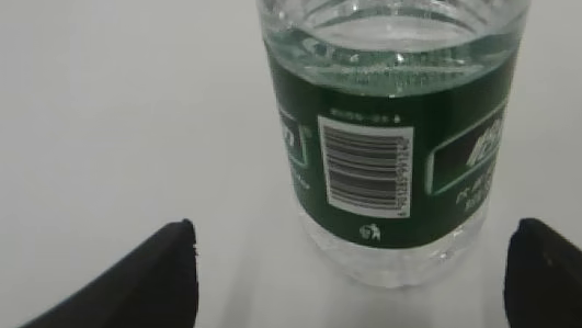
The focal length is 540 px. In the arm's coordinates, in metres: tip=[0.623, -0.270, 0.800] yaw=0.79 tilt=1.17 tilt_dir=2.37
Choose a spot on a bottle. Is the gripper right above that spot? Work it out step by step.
Bottle: pixel (396, 101)
Where the gripper would land: (349, 317)
Error right in the image ≈ 0.010 m
Error up in the image ≈ 0.013 m
Image right, in the arm's axes = (cos(yaw), sin(yaw)) = (cos(0.79), sin(0.79)) = (0.704, 0.710)
Image up, in the arm's axes = (-sin(yaw), cos(yaw)) = (-0.710, 0.704)
Move = error right × image right + error up × image up = 0.010 × (0.704, 0.710) + 0.013 × (-0.710, 0.704) = (-0.002, 0.016) m
Goal = tip + move = (0.623, -0.270) + (-0.002, 0.016) = (0.621, -0.254) m
Distance to move = √((-0.002)² + 0.016²) = 0.016 m
Lined up (within 0.02 m)? 0.016 < 0.02, so yes
